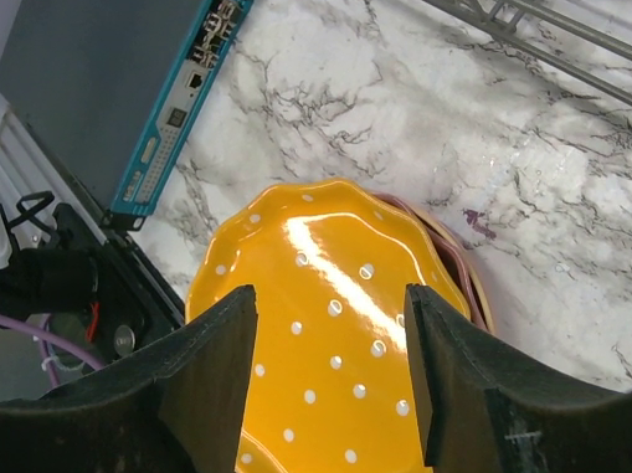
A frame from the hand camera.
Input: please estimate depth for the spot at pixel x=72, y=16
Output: 19.6 in
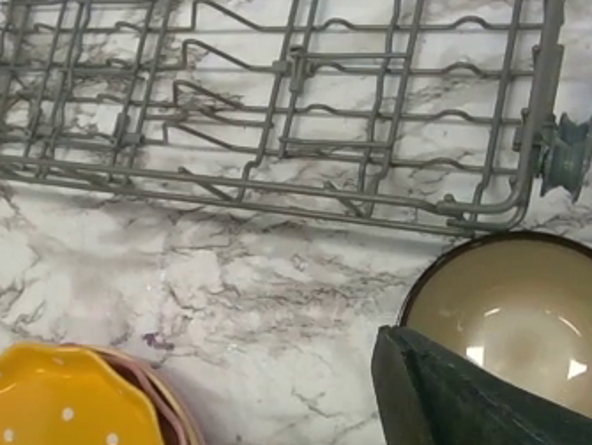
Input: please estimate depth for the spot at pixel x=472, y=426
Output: 4.0 in
